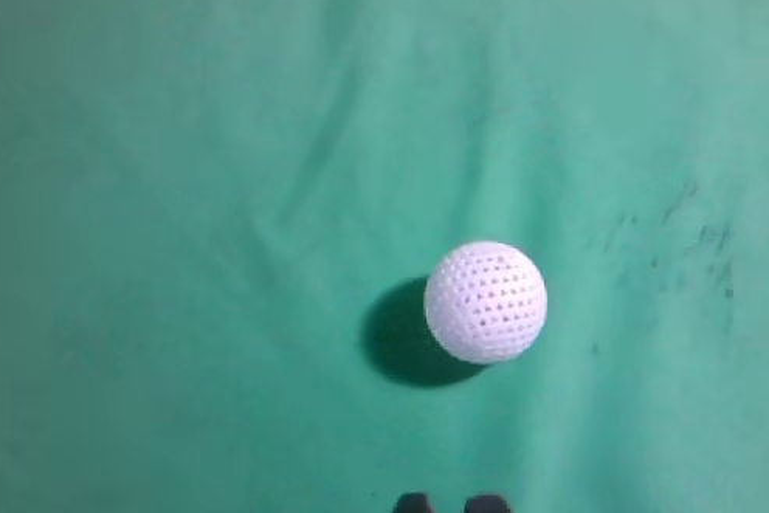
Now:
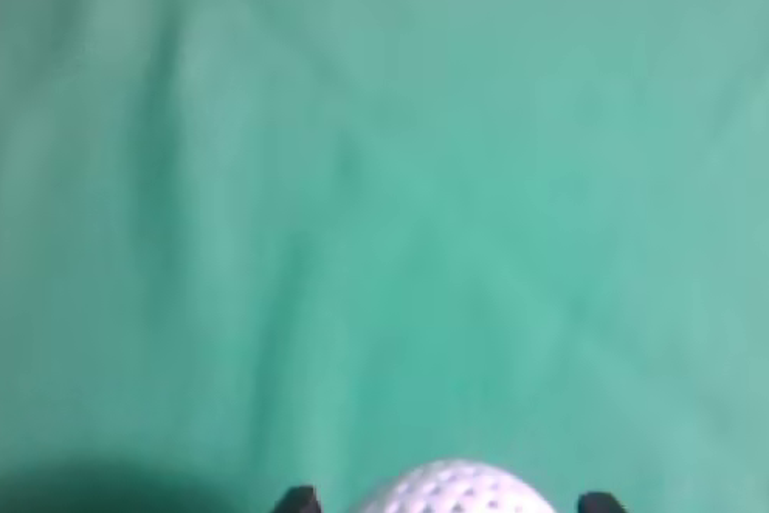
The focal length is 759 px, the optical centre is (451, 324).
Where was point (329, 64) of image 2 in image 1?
out of view
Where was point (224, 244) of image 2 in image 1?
out of view
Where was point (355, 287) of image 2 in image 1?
out of view
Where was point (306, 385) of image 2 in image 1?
out of view
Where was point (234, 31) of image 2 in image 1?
out of view
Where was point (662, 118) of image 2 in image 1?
out of view
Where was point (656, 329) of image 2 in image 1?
out of view
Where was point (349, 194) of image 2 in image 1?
out of view
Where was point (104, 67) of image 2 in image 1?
out of view
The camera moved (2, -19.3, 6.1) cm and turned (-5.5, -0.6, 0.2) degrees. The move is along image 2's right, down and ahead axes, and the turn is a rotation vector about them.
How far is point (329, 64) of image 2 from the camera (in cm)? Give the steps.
Match in image 1: out of view, so can't triangulate
Estimated depth: about 25.2 cm
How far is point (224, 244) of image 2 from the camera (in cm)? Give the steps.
Match in image 1: out of view, so can't triangulate
Estimated depth: about 24.3 cm
